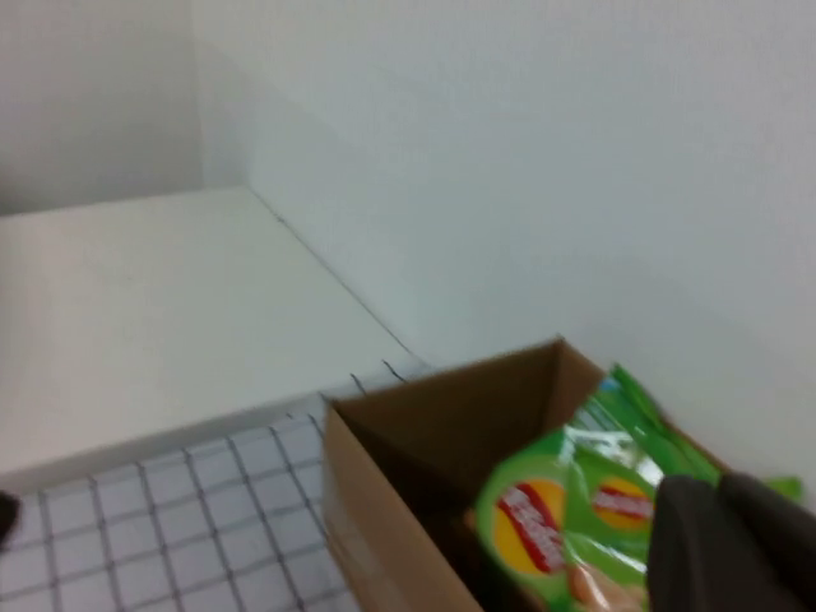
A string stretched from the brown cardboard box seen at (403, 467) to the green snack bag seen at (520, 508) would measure 0.125 metres.
